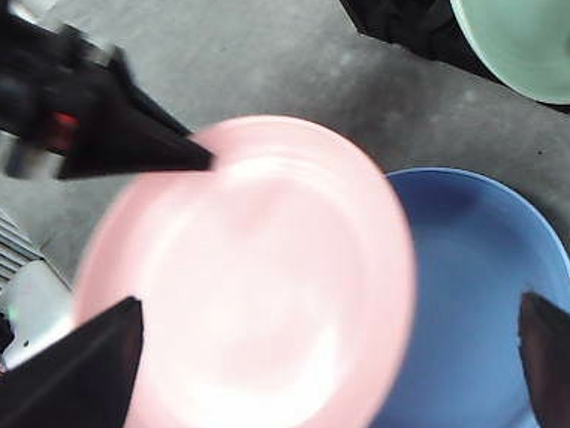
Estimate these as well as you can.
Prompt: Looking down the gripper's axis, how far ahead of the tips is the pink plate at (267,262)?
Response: 21.6 cm

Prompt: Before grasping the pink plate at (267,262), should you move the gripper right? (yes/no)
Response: No

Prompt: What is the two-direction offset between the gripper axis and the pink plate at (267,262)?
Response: 3.5 cm left and 11.5 cm down

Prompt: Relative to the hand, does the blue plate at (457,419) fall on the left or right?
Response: Right

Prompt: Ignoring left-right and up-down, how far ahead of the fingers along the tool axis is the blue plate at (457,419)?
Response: 18.5 cm

